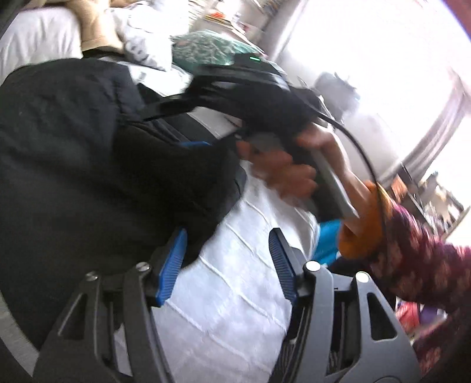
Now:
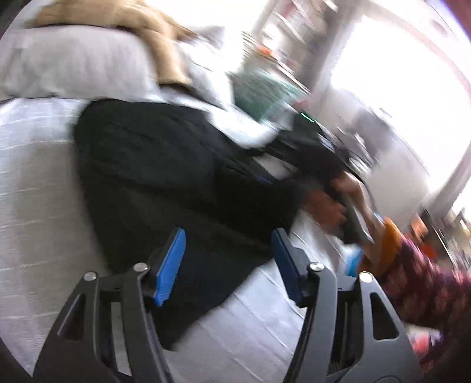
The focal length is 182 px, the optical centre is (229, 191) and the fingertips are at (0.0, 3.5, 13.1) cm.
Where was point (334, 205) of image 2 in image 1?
[301, 168]
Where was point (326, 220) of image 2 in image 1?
[291, 189]
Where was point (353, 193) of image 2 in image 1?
[327, 150]
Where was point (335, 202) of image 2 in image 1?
[302, 164]
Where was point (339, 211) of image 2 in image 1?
[309, 176]
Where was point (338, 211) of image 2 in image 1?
[308, 176]
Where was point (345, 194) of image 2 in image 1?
[315, 153]
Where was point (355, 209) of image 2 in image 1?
[332, 172]
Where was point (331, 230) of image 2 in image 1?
[300, 203]
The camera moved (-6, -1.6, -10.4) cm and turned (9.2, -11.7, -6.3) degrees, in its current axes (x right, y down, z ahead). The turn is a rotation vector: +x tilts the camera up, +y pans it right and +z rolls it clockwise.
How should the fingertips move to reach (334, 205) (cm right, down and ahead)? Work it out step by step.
In image 1: (301, 168)
Lens distortion: too large to triangulate
Depth: about 22.7 cm
Right of the camera: about 15.0 cm
Down from the camera: about 2.0 cm
Offset = (right, down, depth) - fingertips = (15.0, 2.0, 22.7) - (0.0, 3.5, 13.1) = (15.0, -1.5, 9.6) cm
If I closed now, would that point be between the fingertips? no
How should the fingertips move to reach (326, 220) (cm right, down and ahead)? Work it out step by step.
In image 1: (291, 189)
Lens distortion: too large to triangulate
Depth: about 23.6 cm
Right of the camera: about 14.3 cm
Down from the camera: about 4.3 cm
Offset = (right, down, depth) - fingertips = (14.3, 4.3, 23.6) - (0.0, 3.5, 13.1) = (14.3, 0.8, 10.5) cm
If I closed now, would that point be between the fingertips? no
